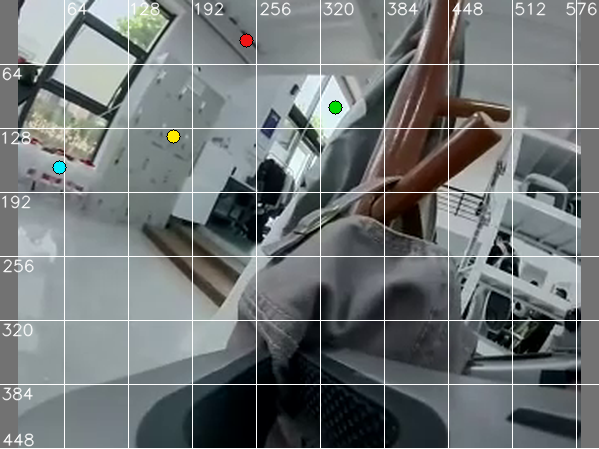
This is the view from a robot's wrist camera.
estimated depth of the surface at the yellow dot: 2.40 meters.
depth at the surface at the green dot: 5.54 meters.
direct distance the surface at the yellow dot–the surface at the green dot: 4.27 meters.
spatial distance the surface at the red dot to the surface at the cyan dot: 2.87 meters.
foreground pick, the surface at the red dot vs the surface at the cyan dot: The surface at the cyan dot.
